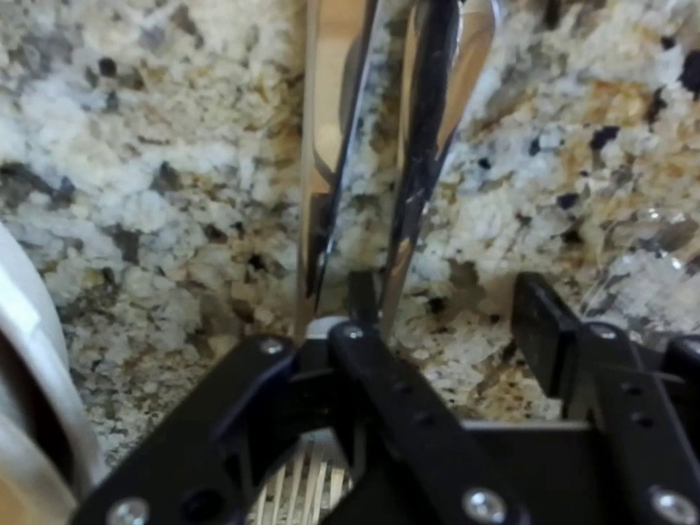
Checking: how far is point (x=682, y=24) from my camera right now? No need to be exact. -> 13 cm.
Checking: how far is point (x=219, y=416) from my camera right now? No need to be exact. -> 9 cm.
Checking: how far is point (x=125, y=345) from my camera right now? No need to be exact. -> 18 cm.
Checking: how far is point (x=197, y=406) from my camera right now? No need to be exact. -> 10 cm.
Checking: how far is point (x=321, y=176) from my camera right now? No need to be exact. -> 15 cm.
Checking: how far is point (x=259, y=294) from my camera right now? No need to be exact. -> 17 cm.
